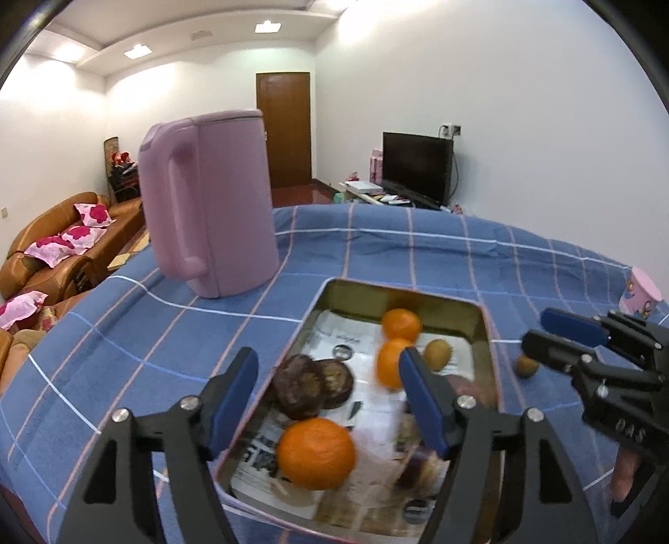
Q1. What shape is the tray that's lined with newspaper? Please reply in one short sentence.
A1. It is rectangular.

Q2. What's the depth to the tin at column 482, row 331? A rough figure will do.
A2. 0.19 metres

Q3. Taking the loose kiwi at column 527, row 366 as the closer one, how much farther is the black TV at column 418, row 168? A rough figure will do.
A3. 1.41 metres

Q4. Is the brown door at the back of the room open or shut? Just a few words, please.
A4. It's shut

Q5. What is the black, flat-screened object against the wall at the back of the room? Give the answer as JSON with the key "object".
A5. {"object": "television"}

